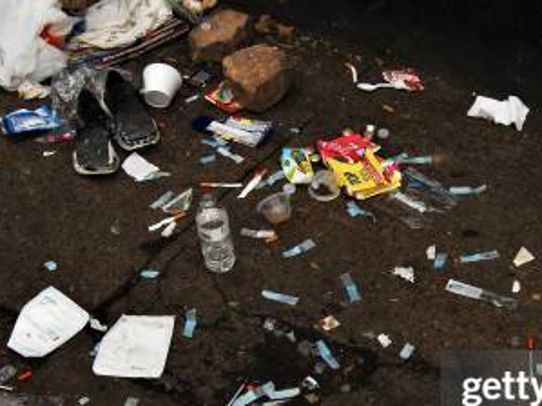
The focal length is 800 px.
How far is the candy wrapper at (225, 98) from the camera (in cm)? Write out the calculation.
Opposite edges: (217, 85), (233, 114)
Actual size ≈ 18.1 cm
Apparent size = √((233 - 217)² + (114 - 85)²) = 33 px
Depth = focal length × actual size / apparent size = 800 × 18.1 / 33 = 438.8 cm
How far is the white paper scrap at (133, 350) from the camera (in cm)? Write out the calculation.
Opposite edges: (95, 347), (170, 347)
Actual size ≈ 29.5 cm
Apparent size = 170 - 95 = 75 px
Depth = focal length × actual size / apparent size = 800 × 29.5 / 75 = 314.7 cm
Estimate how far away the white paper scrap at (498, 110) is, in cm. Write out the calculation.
Opposite edges: (472, 101), (527, 117)
Actual size ≈ 29.8 cm
Apparent size = √((527 - 472)² + (117 - 101)²) = 57 px
Depth = focal length × actual size / apparent size = 800 × 29.8 / 57 = 418.2 cm
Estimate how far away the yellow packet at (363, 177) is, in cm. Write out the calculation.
Opposite edges: (335, 180), (399, 167)
Actual size ≈ 31.2 cm
Apparent size = √((399 - 335)² + (180 - 167)²) = 65 px
Depth = focal length × actual size / apparent size = 800 × 31.2 / 65 = 384.0 cm
